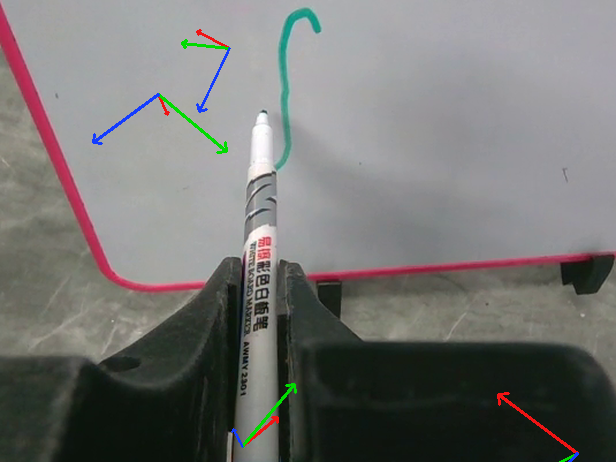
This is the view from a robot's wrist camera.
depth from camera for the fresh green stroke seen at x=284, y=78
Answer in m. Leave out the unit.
0.20
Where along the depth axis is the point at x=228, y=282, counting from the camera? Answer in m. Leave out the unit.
0.13
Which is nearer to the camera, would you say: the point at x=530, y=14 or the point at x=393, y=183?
point at x=530, y=14
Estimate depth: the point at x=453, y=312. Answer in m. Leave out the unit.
0.31
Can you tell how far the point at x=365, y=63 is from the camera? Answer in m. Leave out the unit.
0.20
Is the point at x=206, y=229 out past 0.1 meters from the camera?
yes
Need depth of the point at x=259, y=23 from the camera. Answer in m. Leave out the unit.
0.18
